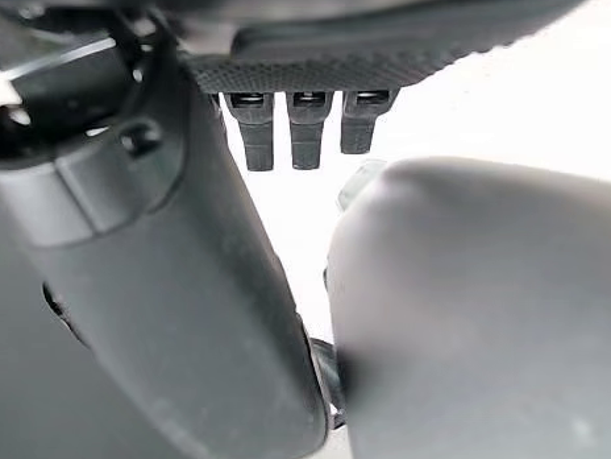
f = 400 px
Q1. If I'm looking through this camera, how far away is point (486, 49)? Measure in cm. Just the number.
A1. 7.0

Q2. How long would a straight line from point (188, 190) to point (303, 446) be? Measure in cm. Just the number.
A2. 6.5

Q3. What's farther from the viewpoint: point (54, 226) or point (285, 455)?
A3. point (285, 455)

